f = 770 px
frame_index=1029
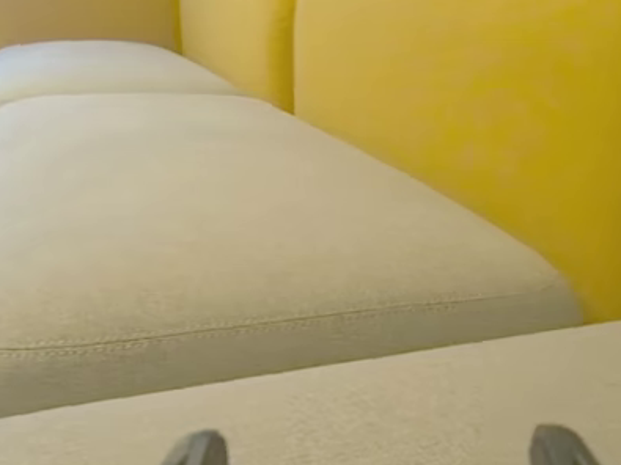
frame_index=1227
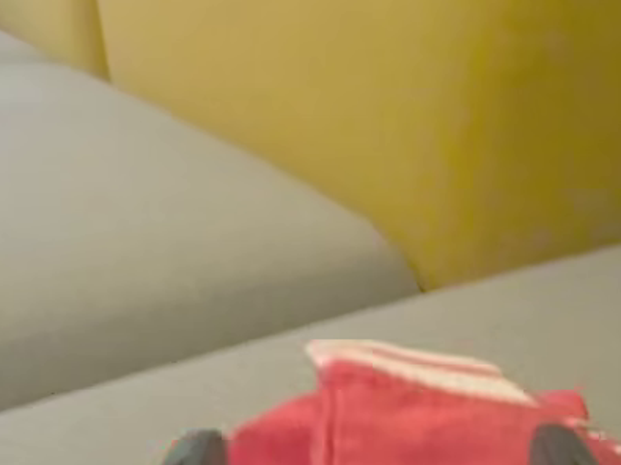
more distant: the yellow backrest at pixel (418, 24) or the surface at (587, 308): the yellow backrest at pixel (418, 24)
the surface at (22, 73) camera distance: 140.0 cm
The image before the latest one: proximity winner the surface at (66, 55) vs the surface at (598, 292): the surface at (598, 292)
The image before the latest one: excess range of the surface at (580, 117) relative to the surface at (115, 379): 19.7 cm
